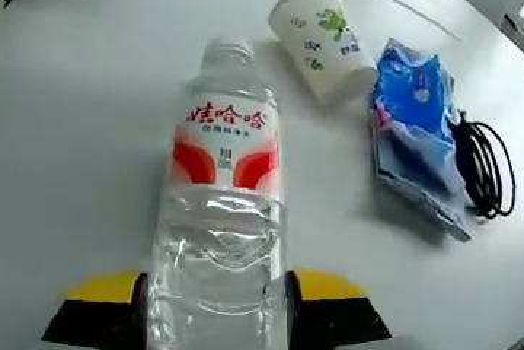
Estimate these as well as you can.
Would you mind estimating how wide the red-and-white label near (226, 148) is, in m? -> 0.044
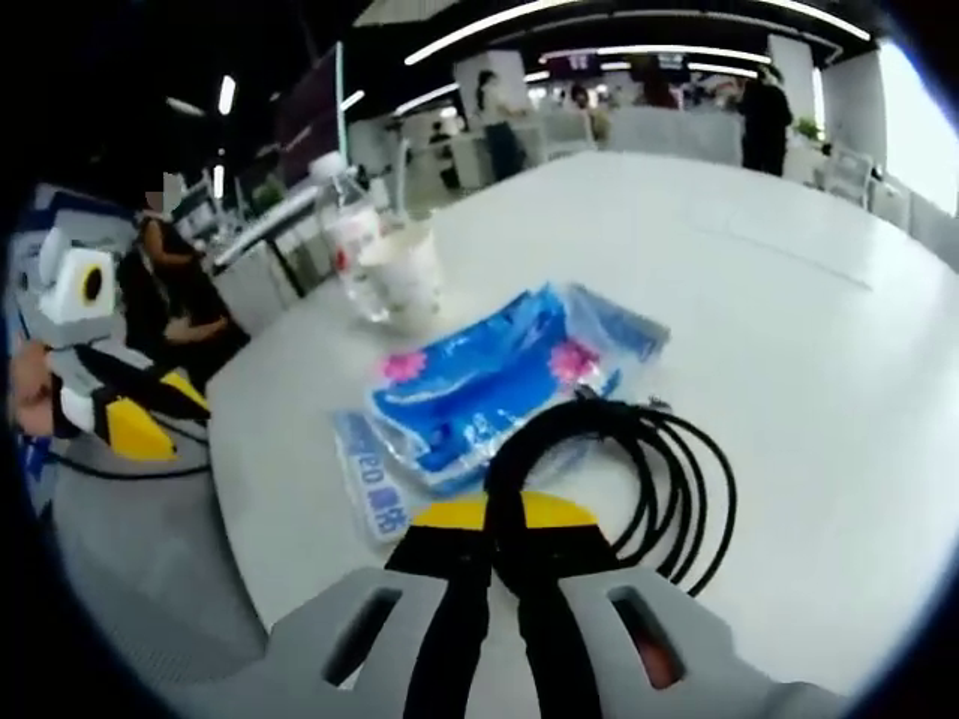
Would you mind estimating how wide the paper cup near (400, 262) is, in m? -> 0.054
